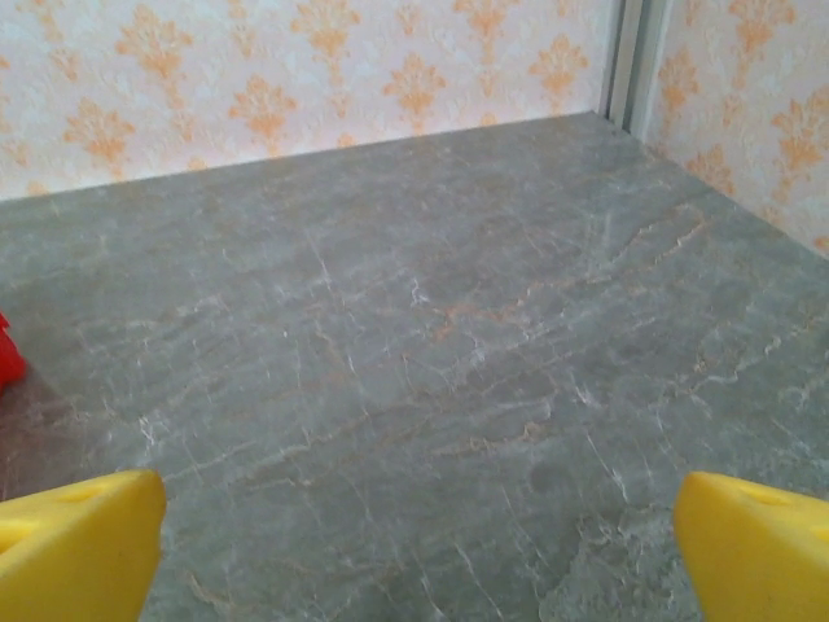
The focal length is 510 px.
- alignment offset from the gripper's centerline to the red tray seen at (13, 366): Left by 201 mm / down by 63 mm
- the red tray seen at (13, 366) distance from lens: 248 mm
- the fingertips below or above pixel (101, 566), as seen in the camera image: Above
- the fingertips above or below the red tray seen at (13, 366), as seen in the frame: Below
